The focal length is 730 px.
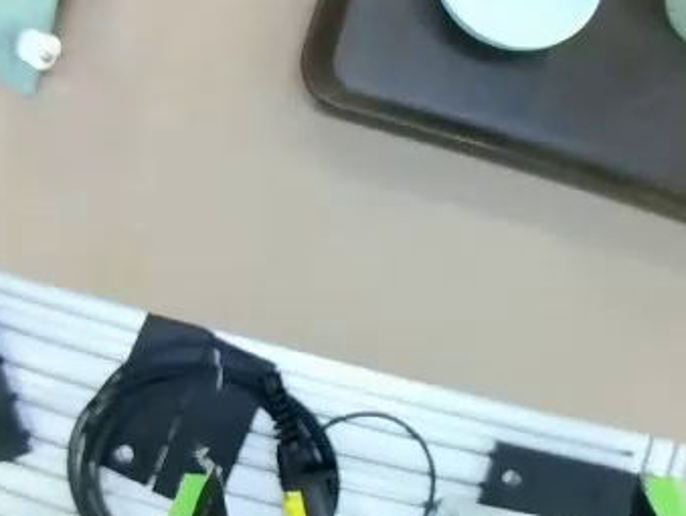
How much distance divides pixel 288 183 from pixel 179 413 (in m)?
0.24

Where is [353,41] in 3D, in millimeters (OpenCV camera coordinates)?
(5, -149, 490)

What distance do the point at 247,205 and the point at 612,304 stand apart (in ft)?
0.87

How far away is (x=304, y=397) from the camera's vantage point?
63.0 centimetres

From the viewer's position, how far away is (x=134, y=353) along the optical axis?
61.6cm

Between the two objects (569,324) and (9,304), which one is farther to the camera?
(9,304)

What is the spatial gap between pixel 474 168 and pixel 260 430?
0.29m

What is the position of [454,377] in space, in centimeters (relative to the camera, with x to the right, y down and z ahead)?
(7.6, 8.2, 49.4)

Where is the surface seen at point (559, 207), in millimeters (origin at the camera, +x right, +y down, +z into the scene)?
(151, -37, 500)

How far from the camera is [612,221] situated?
1.646 feet

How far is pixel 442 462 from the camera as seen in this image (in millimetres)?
637

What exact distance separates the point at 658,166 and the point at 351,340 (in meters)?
0.26

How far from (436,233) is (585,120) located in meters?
0.14

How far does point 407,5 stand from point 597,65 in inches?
5.67

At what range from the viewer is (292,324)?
488 mm

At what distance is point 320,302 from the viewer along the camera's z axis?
490 mm

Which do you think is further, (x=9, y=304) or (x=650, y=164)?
(x=9, y=304)

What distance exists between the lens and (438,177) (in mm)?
495

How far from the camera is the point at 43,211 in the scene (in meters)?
0.48

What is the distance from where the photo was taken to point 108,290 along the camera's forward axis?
0.48m

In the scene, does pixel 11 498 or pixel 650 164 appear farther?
pixel 11 498
